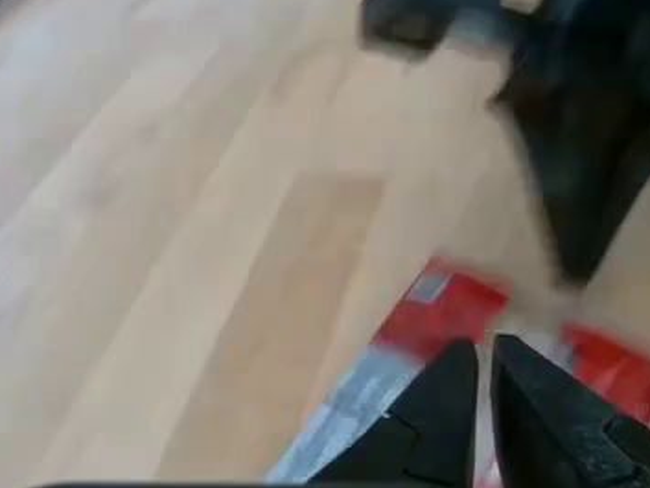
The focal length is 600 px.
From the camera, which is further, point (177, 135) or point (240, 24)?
point (240, 24)

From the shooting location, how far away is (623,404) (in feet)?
0.66

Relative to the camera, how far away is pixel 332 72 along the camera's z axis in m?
0.37

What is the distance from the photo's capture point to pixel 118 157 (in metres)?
0.36

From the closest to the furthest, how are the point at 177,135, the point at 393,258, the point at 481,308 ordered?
the point at 481,308
the point at 393,258
the point at 177,135

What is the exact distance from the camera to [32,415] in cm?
26.1

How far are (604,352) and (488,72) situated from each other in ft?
0.62

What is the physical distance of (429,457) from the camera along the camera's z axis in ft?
0.20

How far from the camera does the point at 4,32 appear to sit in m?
0.48

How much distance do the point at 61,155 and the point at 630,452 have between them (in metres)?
0.36

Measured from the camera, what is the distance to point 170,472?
0.755 feet

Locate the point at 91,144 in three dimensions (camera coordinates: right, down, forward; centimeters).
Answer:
(-13.0, -5.6, 37.1)

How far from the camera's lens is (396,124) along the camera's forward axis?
328 millimetres

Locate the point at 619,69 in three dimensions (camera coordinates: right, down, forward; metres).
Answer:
(0.097, -0.058, 0.185)

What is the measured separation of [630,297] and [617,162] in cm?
6.5

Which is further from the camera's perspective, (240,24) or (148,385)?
(240,24)

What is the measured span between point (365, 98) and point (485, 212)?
0.368 ft

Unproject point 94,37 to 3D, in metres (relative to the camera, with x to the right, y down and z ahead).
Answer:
(-0.155, -0.142, 0.451)

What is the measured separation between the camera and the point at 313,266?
0.28 m

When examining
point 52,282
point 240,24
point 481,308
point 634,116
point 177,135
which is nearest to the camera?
point 634,116

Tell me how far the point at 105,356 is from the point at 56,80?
0.23 m

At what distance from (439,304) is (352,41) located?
21.0 cm

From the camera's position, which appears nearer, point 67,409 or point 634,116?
point 634,116
